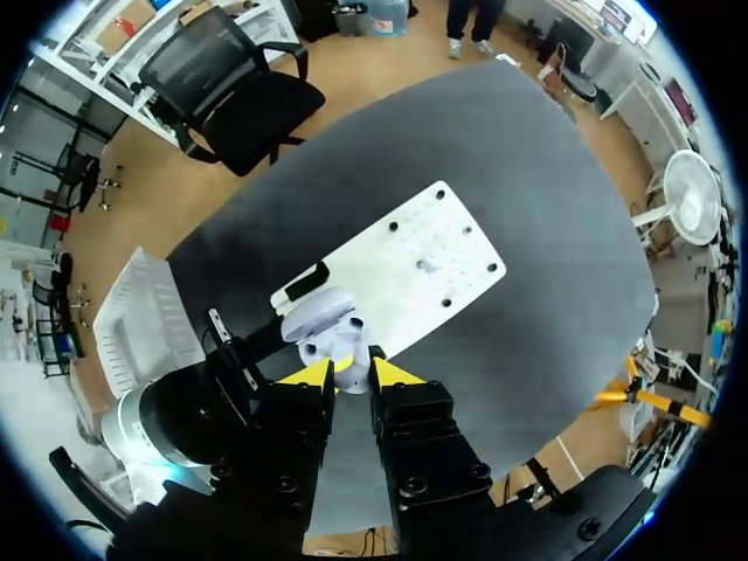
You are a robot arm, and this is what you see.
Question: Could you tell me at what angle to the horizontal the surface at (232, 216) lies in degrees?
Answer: 0 degrees

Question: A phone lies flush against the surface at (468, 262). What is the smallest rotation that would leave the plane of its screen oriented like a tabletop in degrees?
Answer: 0 degrees

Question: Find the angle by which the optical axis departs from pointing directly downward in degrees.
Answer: 5 degrees

